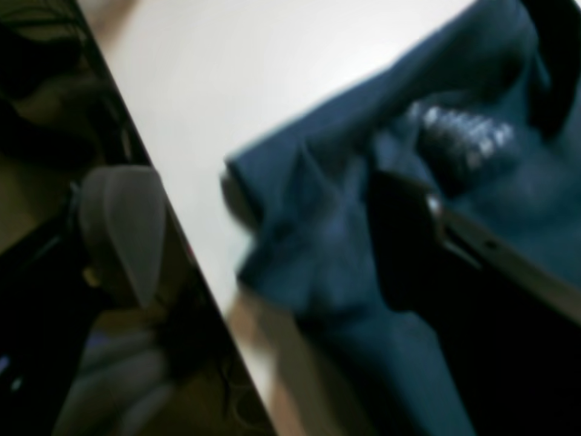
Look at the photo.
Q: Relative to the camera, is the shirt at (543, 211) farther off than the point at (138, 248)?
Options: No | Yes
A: Yes
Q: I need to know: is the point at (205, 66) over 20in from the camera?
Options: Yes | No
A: No
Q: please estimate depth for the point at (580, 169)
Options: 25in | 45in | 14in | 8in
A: 8in
